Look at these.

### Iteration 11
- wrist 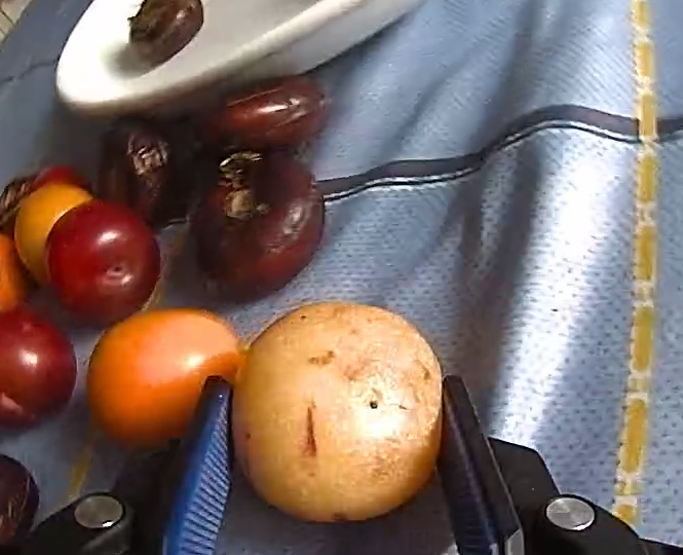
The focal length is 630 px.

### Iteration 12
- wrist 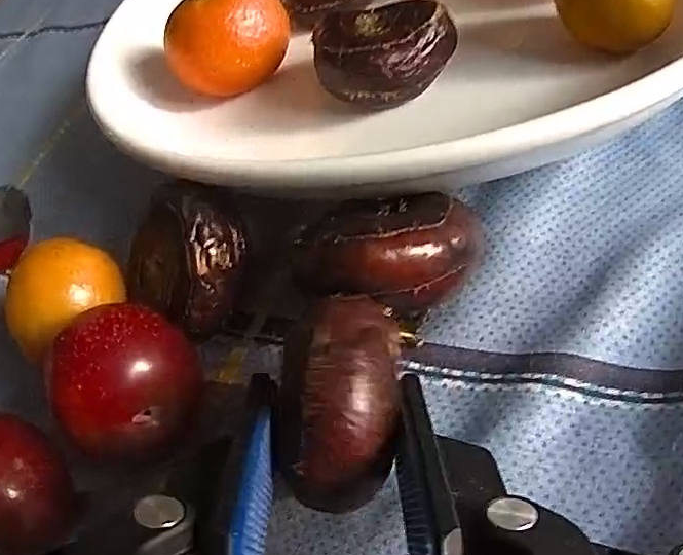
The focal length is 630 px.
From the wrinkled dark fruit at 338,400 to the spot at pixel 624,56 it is 135 mm.
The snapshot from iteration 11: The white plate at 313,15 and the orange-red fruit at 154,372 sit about 107 mm from each other.
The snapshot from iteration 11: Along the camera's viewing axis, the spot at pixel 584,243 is 133 mm out.
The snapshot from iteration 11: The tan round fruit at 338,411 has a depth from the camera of 105 mm.
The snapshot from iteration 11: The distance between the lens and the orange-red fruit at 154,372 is 139 mm.
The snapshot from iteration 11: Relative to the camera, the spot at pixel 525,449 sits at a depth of 95 mm.
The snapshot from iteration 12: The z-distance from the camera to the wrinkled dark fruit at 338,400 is 105 mm.
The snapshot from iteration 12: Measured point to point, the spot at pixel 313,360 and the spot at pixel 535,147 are 61 mm apart.
